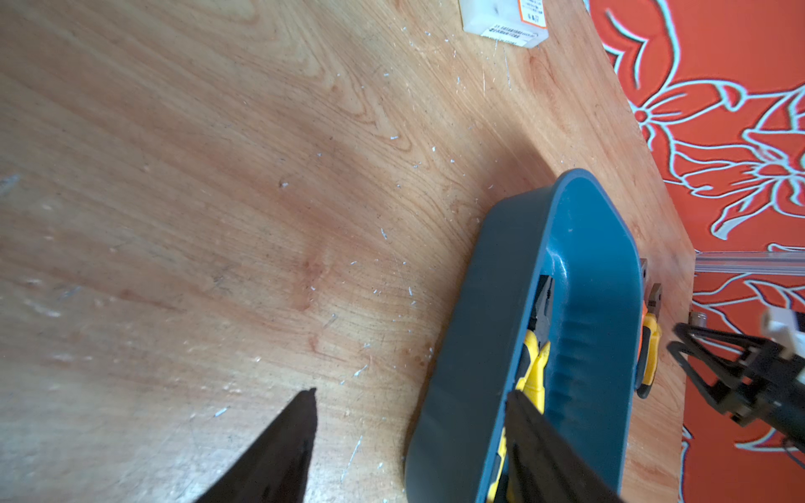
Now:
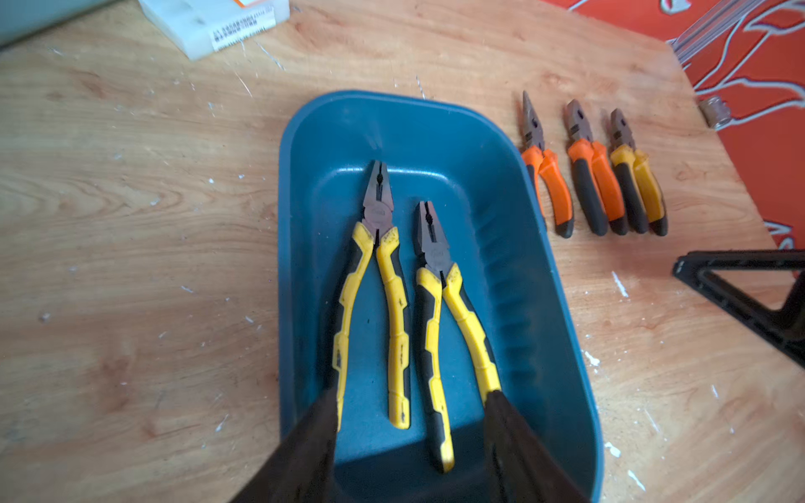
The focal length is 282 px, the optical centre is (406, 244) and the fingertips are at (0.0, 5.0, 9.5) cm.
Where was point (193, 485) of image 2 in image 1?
[322, 413]
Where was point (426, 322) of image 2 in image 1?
[519, 376]
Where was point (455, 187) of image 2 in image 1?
[566, 278]
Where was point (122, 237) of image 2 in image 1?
[362, 152]
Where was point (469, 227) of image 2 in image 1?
[560, 315]
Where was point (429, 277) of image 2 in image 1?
[533, 342]
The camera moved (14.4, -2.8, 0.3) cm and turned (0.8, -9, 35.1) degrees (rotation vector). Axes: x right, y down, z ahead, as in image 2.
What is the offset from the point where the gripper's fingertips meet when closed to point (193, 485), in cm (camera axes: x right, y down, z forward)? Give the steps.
In image 1: (322, 413)
Lens distortion: small
Without the rotation = (322, 413) rotated by (-0.8, 9, -35.1) degrees = (478, 422)
Shift in x = 478 - 193 = 285 px
Pixels from centre = 478 - 406 = 72 px
Depth = (focal length * move right - pixels from centre * move ahead) / shift = (282 * 14.4 - 72 * 0.3) / 285 = (4060.8 - 21.6) / 285 = 4039.2 / 285 = 14.2 cm
Right of the camera ≈ -10.8 cm
Down from the camera ≈ 11.4 cm
From the fingertips = (right, down, depth) - fingertips = (-10.8, 11.4, 14.2) - (0.0, 5.0, 9.5) = (-10.8, 6.4, 4.7) cm
Would the fingertips close on that exact spot? no
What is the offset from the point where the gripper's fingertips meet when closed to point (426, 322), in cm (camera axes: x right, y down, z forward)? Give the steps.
In image 1: (519, 376)
Lens distortion: small
Without the rotation = (519, 376) rotated by (-0.8, 9, -35.1) degrees = (638, 281)
Shift in x = 638 - 426 = 212 px
Pixels from centre = 638 - 406 = 232 px
Depth = (focal length * move right - pixels from centre * move ahead) / shift = (282 * 14.4 - 232 * 0.3) / 212 = (4060.8 - 69.6) / 212 = 3991.2 / 212 = 18.8 cm
Right of the camera ≈ 1.3 cm
Down from the camera ≈ 4.9 cm
From the fingertips = (right, down, depth) - fingertips = (1.3, 4.9, 18.8) - (0.0, 5.0, 9.5) = (1.3, -0.1, 9.3) cm
Would the fingertips close on that exact spot? no
